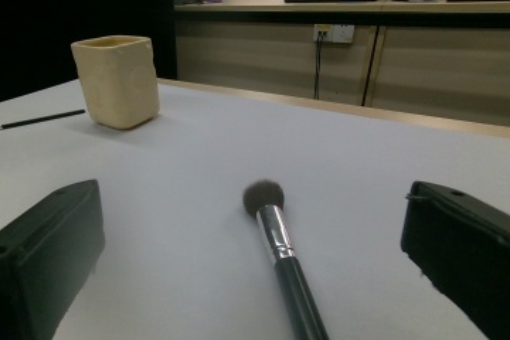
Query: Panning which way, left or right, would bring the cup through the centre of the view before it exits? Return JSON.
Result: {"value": "left"}
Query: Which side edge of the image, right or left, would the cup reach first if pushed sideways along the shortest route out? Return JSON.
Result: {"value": "left"}
